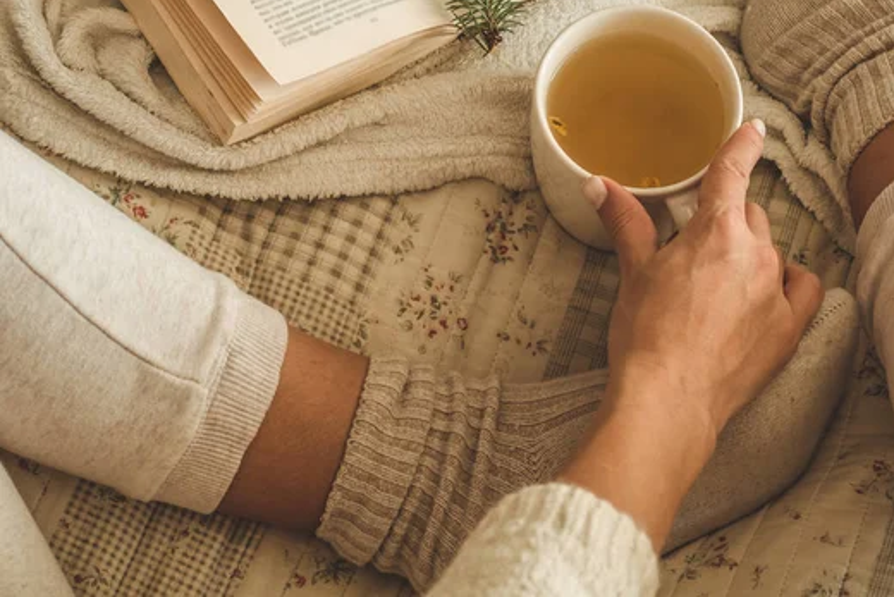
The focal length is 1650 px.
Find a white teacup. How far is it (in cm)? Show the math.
Position in the image: (571, 172)
Endpoints: (569, 233), (674, 12)
Apparent size = √((674 − 569)² + (233 − 12)²) = 245 px
True size ≈ 11.3 cm
Depth = focal length × true size ÷ apparent size = 1650 × 11.3 ÷ 245 = 76.1 cm
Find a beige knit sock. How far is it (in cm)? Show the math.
Position in the image: (535, 434)
Endpoints: (334, 486), (839, 393)
Apparent size = √((839 − 334)² + (486 − 393)²) = 513 px
True size ≈ 23.3 cm
Depth = focal length × true size ÷ apparent size = 1650 × 23.3 ÷ 513 = 74.9 cm
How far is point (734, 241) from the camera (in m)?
0.72
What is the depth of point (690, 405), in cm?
69.3
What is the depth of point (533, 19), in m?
0.84
